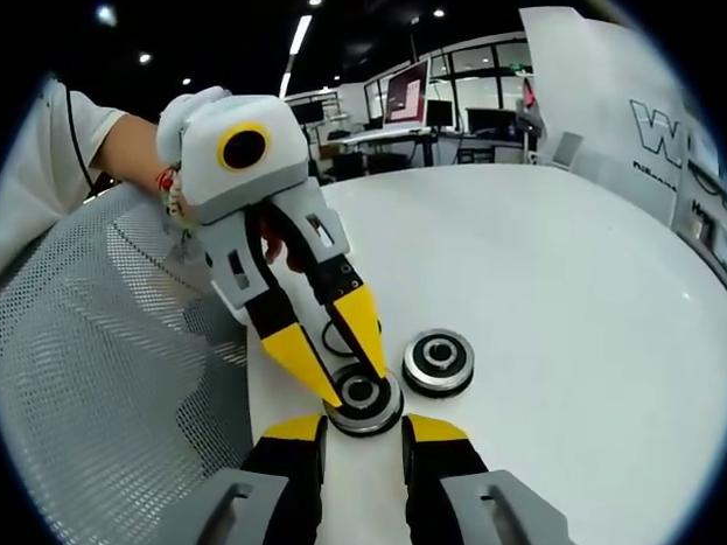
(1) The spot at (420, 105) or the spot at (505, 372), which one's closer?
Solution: For the spot at (505, 372) versus the spot at (420, 105), closer to the camera is the spot at (505, 372).
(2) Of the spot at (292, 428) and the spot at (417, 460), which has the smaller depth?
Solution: In the comparison between the spot at (292, 428) and the spot at (417, 460), the closer to the camera is the spot at (417, 460).
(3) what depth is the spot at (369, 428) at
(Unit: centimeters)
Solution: The range from the camera to the spot at (369, 428) is 10.3cm.
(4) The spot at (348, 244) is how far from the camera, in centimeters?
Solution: The range from the camera to the spot at (348, 244) is 14.1cm.
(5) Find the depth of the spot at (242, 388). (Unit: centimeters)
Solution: The distance from the camera to the spot at (242, 388) is 15.8cm.
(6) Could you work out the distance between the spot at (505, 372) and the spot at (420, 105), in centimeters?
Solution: The distance from the spot at (505, 372) to the spot at (420, 105) is 72.9cm.
